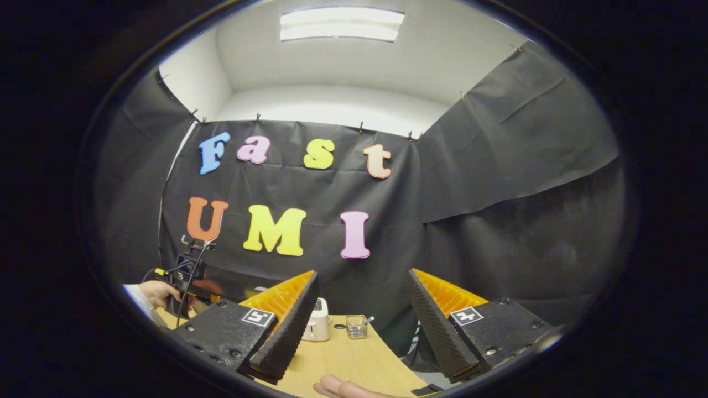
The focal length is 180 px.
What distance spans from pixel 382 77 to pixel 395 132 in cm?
132.2

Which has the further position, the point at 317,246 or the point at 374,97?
the point at 374,97

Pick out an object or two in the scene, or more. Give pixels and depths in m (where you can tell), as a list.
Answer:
- toaster (318,323): 0.479 m
- glass (357,325)
- table (343,359)

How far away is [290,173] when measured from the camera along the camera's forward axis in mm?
1060

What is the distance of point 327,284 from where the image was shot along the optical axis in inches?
35.63

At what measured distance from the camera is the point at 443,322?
6.4 cm

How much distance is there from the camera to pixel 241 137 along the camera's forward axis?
1.025 metres

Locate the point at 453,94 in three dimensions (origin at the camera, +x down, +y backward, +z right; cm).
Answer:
(-181.1, -186.9, 141.6)

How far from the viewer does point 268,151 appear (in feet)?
3.478

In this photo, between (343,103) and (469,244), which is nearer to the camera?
(469,244)

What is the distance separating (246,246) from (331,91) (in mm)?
2072

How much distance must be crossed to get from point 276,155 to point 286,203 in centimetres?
39.1

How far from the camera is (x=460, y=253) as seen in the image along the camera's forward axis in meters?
0.736

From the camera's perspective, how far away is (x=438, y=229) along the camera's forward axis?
95.9cm

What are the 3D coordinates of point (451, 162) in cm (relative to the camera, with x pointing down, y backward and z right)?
(-25.8, -88.4, 53.4)

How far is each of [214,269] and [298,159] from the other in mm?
986

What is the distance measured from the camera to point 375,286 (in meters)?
0.954

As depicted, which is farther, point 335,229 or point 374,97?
point 374,97
